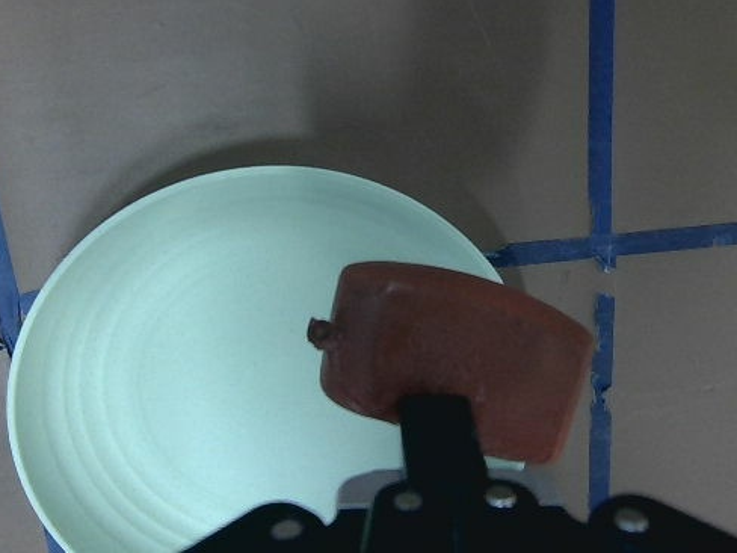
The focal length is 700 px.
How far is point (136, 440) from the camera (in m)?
0.29
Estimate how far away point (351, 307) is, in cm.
16.3
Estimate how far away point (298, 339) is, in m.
0.29
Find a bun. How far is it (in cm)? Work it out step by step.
Pixel: (458, 357)
Edge pixels: (331, 317), (579, 397)
Size in the image = √((579 − 331)² + (397 − 317)²) = 261 px
Real size ≈ 6.2 cm
Distance = focal length × real size ÷ size in the image = 700 × 6.2 ÷ 261 = 16.6 cm
